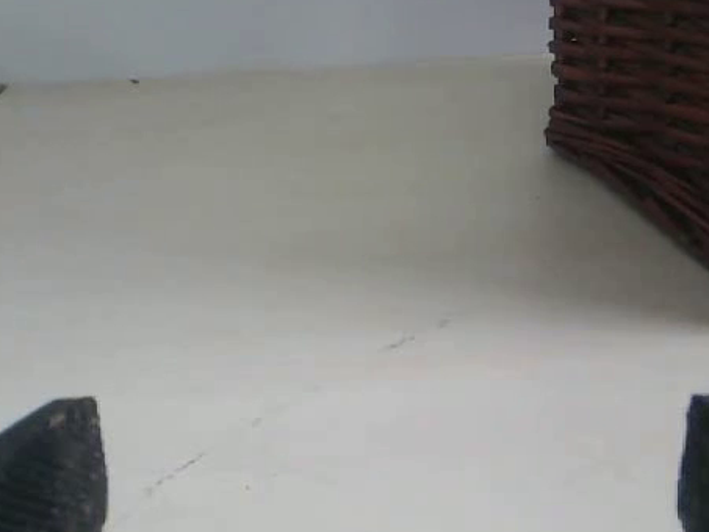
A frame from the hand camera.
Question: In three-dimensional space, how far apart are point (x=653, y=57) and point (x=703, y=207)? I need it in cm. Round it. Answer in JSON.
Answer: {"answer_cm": 8}

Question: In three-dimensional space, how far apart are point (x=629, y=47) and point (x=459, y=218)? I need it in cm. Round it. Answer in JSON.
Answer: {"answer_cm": 14}

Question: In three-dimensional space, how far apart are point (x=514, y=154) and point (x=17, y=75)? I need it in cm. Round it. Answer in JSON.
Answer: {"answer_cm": 45}

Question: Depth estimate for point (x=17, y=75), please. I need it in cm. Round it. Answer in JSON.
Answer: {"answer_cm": 69}

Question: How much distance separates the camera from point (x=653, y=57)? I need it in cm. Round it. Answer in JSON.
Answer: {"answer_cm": 39}

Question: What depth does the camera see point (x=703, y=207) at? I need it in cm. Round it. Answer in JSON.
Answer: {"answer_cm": 40}

